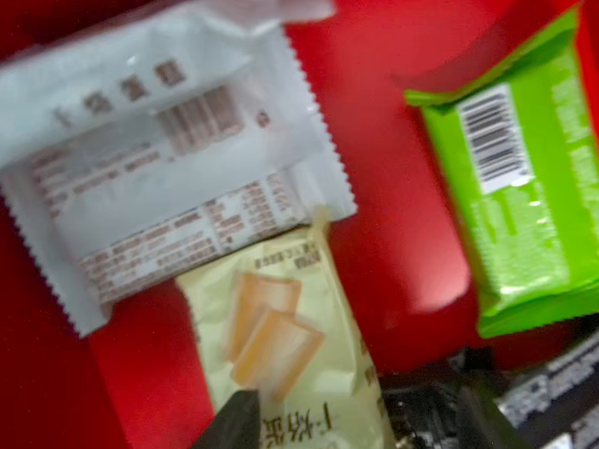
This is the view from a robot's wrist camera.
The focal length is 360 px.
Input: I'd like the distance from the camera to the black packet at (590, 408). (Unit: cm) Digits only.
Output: 10
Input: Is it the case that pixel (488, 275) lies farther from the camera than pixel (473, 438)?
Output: yes
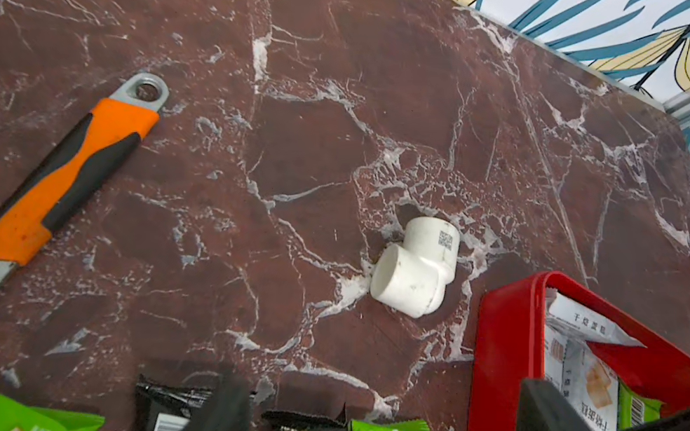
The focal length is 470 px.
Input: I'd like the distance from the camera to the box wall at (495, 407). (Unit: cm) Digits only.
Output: 30
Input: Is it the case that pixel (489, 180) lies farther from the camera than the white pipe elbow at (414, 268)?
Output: yes
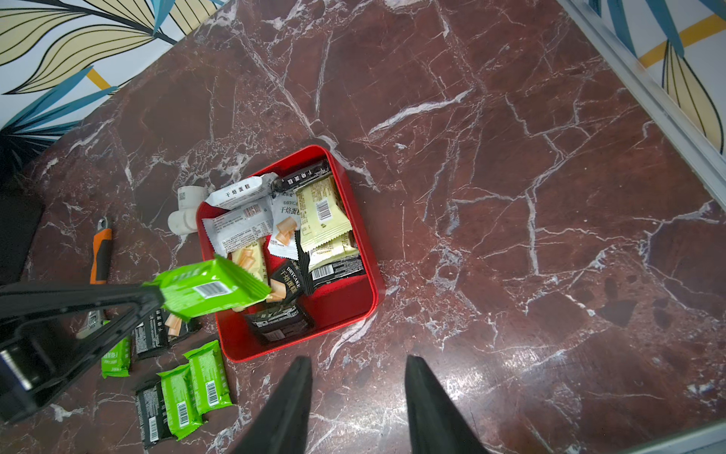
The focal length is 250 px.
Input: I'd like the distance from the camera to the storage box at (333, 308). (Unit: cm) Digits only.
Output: 31
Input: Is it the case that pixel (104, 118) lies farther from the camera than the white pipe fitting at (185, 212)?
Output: yes
